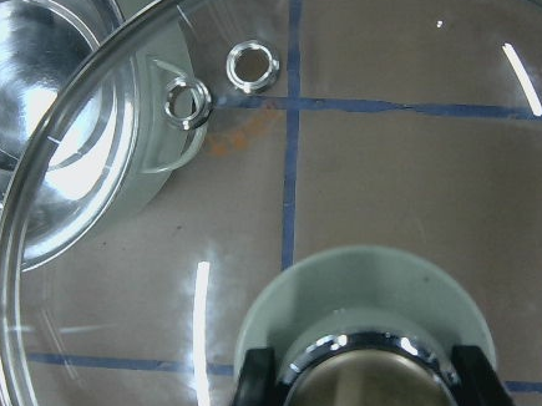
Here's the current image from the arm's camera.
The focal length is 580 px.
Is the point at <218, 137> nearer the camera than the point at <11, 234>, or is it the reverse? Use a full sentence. Comparing how far the point at <218, 137> and the point at <11, 234> are from the camera, the nearer is the point at <11, 234>.
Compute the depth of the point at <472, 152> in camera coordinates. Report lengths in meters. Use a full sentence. The distance from the camera to the point at <472, 152> comes out to 0.455 metres.
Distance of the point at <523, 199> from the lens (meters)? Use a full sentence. The picture puts the point at <523, 199> at a depth of 0.459 metres.
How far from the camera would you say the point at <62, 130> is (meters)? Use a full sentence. From where the picture was taken, the point at <62, 130> is about 0.199 metres away.
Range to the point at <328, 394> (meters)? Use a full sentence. The distance from the camera to the point at <328, 394> comes out to 0.129 metres.
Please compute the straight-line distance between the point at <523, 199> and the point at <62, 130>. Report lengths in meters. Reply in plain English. Straight-line distance, the point at <523, 199> to the point at <62, 130>: 0.379 metres.
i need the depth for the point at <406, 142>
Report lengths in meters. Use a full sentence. In this image, the depth of the point at <406, 142> is roughly 0.460 metres.
